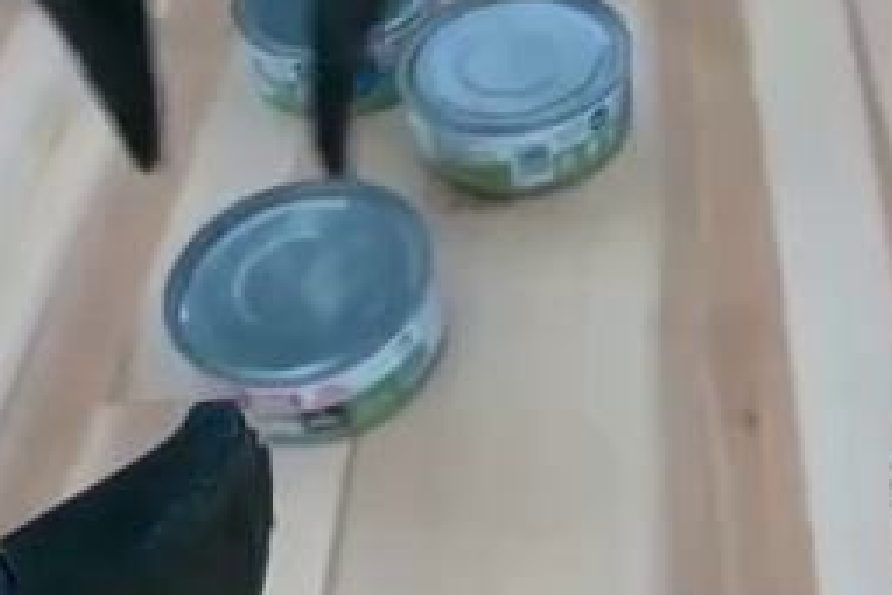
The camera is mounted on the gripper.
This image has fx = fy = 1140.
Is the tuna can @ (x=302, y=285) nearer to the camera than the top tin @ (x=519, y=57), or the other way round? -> tuna can
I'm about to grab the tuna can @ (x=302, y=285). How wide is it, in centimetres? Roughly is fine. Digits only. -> 8
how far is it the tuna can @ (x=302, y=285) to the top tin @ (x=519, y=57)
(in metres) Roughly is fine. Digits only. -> 0.13
